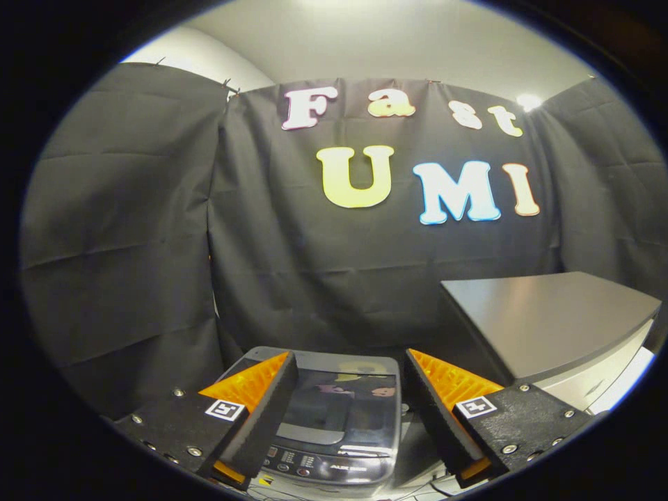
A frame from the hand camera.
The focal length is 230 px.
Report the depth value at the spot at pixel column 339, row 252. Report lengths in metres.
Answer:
0.874 metres
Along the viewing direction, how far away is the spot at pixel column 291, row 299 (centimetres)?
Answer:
86.4 centimetres
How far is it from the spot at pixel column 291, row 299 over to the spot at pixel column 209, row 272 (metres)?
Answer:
0.352 metres
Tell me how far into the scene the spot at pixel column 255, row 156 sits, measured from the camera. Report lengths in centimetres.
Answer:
86.9 centimetres
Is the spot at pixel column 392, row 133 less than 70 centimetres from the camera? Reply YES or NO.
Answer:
NO
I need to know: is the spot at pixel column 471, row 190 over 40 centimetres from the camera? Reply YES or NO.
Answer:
YES
